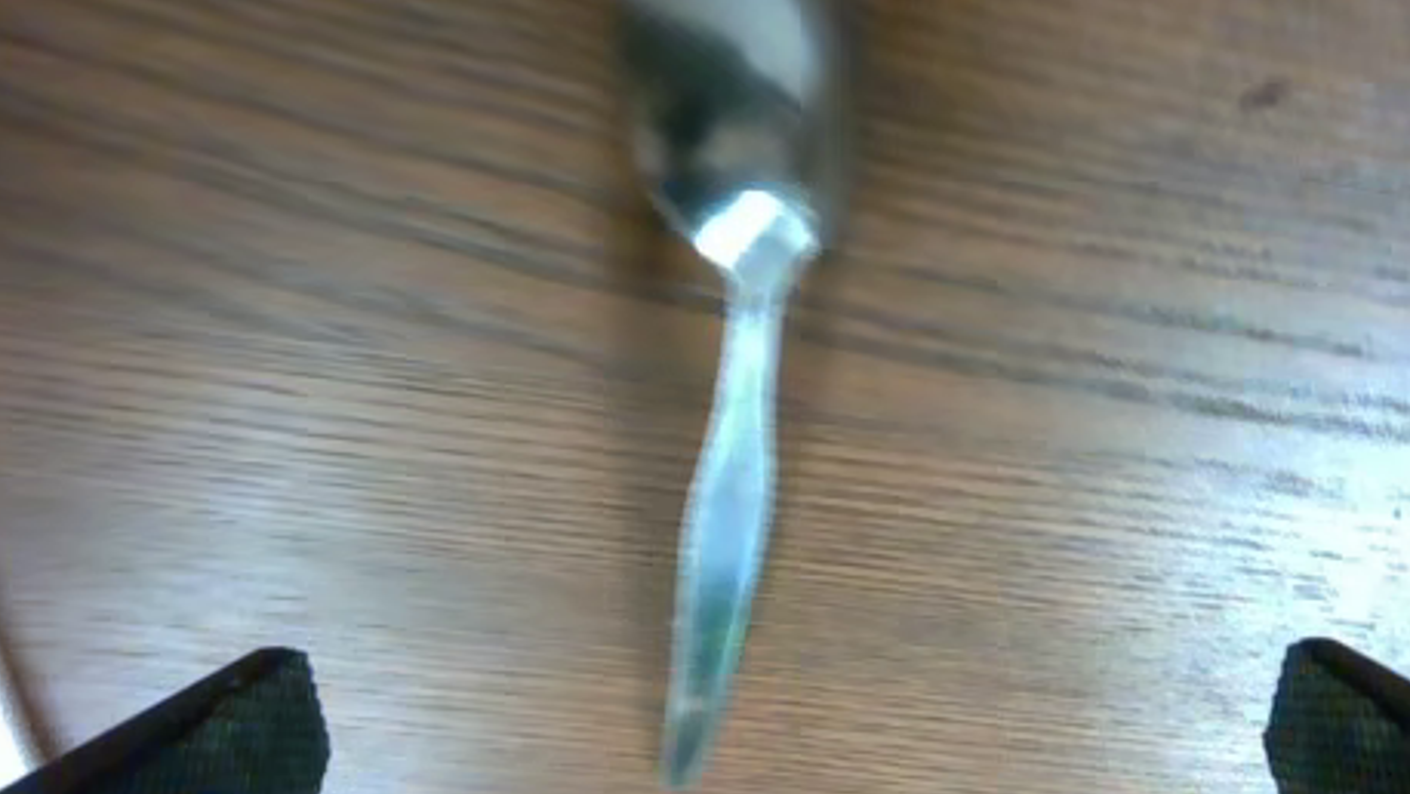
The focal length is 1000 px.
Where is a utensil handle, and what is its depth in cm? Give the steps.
Position in the image: (728, 512)
Edges: (686, 524), (764, 539)
Size in the image = √((764 - 686)² + (539 - 524)²) = 79 px
Real size ≈ 1.1 cm
Depth = focal length · real size / size in the image = 1000 · 1.1 / 79 = 13.9 cm
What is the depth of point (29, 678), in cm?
15.1
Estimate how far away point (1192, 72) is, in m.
0.110
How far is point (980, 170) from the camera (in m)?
0.115
